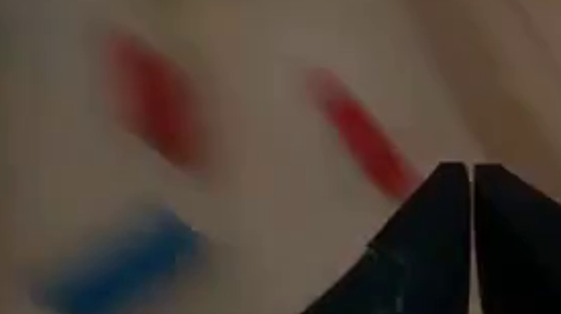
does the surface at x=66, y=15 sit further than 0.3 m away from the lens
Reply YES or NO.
YES.
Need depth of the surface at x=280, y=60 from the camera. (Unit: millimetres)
333 mm.
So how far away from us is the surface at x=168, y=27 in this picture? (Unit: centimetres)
36.5 cm.
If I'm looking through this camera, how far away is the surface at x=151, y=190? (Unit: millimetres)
329 mm.
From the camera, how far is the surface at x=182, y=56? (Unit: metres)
0.354 m.
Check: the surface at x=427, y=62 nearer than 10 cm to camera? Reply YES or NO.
NO.
